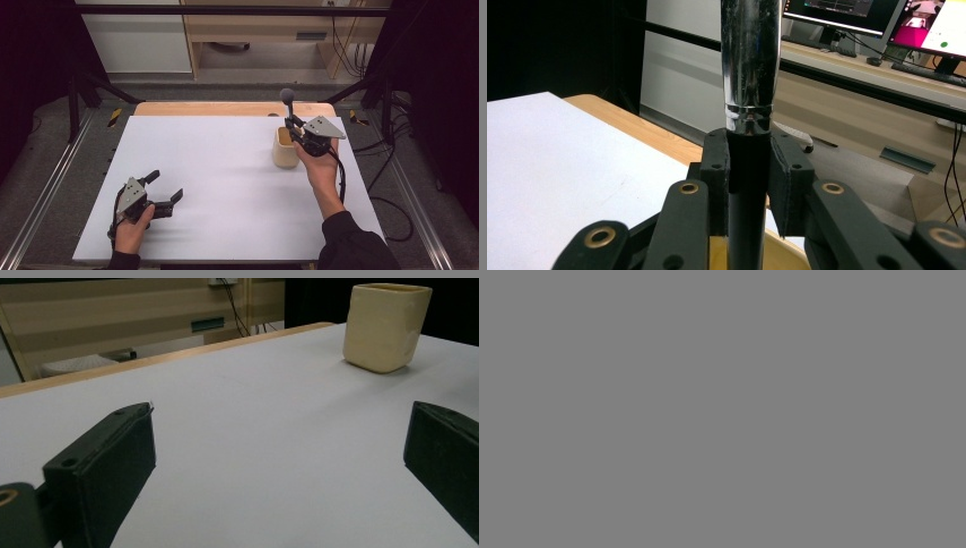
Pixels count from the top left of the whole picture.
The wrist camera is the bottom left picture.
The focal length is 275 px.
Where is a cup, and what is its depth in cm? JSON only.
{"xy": [385, 325], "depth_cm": 34.9}
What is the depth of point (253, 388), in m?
0.340
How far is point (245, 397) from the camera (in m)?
0.321
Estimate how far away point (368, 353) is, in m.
0.379
